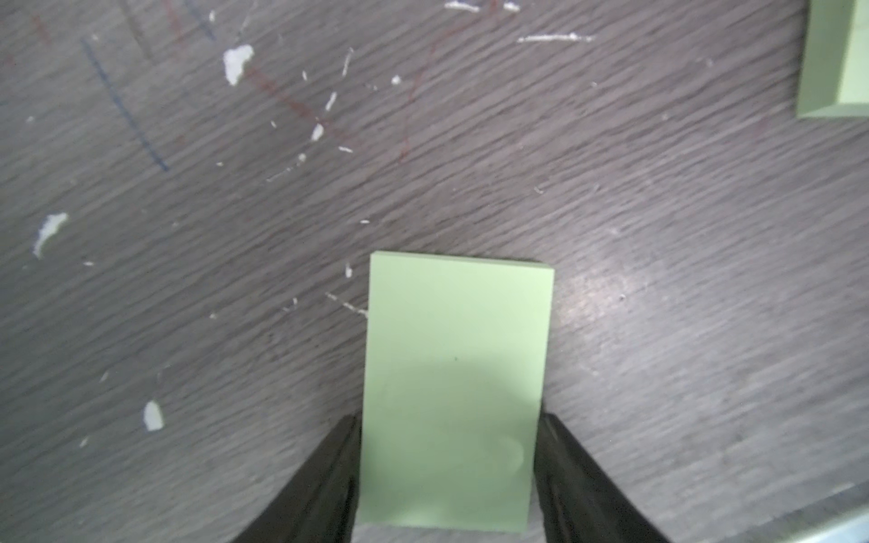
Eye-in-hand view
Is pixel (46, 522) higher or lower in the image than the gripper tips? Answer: lower
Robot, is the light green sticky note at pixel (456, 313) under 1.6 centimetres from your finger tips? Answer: no
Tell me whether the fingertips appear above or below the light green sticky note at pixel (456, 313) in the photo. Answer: below
